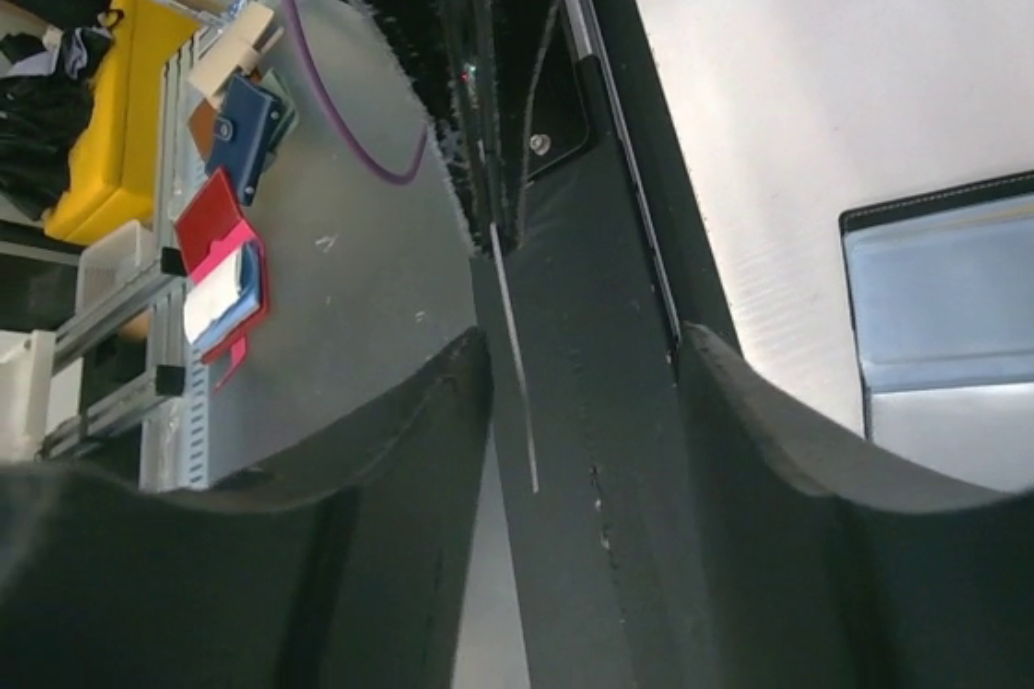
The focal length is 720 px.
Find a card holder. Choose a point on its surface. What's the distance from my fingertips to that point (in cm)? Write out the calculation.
Where the fingertips would meet: pixel (585, 340), depth ≈ 14.9 cm
Card holder: pixel (985, 284), depth ≈ 29.2 cm
Forward = object depth - fingertip depth = 29.2 - 14.9 = 14.3 cm
Right of the fingertips ≈ 16.2 cm
Down from the fingertips ≈ -0.6 cm
Straight-line distance = sqrt(forward^2 + right^2 + down^2) = sqrt(14.3^2 + 16.2^2 + (-0.6)^2) = 21.6 cm
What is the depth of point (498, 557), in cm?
41.4
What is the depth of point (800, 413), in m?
0.096
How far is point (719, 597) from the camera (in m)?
0.107
